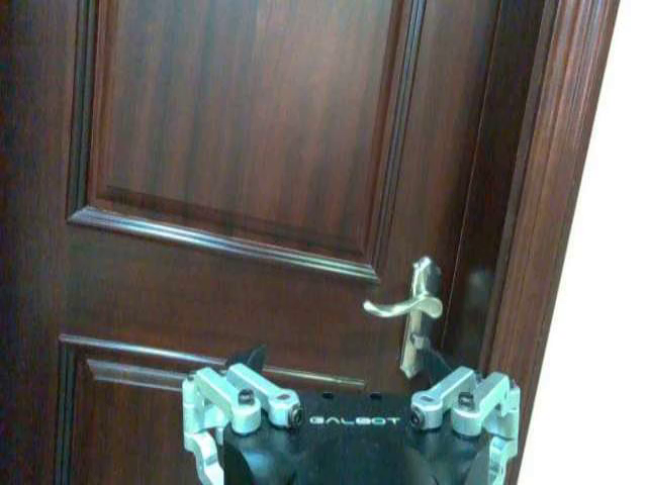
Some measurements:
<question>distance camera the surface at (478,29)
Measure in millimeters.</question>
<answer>~470 mm</answer>
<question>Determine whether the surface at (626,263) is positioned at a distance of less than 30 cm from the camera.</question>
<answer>no</answer>
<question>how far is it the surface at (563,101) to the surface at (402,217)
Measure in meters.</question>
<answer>~0.221 m</answer>
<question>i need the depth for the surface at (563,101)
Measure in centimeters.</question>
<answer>~38.3 cm</answer>
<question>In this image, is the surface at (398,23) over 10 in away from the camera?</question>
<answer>yes</answer>
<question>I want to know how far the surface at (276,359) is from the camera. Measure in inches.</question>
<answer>~19.9 in</answer>
